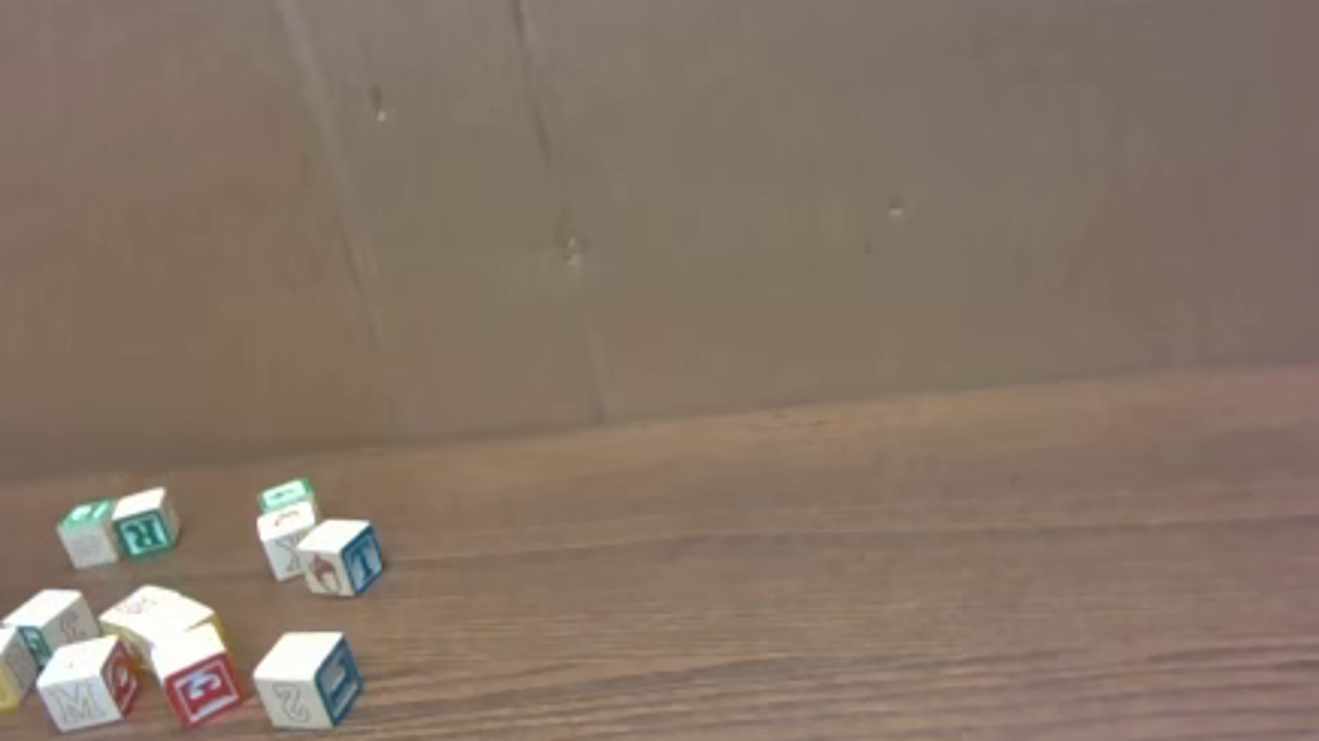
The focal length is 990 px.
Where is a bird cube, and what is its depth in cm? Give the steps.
Pixel: (310, 685)
Endpoints: (255, 680), (361, 680)
Apparent size = 361 - 255 = 106 px
Actual size: about 4.5 cm
Distance = focal length * actual size / apparent size = 990 * 4.5 / 106 = 42.0 cm
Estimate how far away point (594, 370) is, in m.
0.65
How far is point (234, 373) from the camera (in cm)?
72.3
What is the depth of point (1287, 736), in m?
0.31
